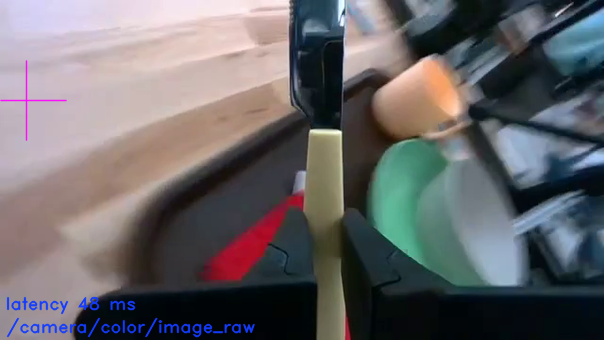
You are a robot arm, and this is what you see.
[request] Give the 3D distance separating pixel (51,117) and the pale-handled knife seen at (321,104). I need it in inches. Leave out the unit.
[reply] 8.1
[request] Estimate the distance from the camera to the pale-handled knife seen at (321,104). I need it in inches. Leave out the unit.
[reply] 4.2
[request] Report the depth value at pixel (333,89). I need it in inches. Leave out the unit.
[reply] 4.1
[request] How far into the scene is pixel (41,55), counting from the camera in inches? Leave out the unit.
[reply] 8.4
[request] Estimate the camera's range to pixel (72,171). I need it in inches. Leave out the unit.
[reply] 8.0
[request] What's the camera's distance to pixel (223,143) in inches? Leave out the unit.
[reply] 10.9
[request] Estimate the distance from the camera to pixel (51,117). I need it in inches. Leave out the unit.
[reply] 8.1
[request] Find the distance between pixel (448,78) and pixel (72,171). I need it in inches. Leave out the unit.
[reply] 17.1
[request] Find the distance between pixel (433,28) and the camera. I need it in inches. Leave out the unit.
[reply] 22.3
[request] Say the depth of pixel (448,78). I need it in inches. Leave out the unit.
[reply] 16.5
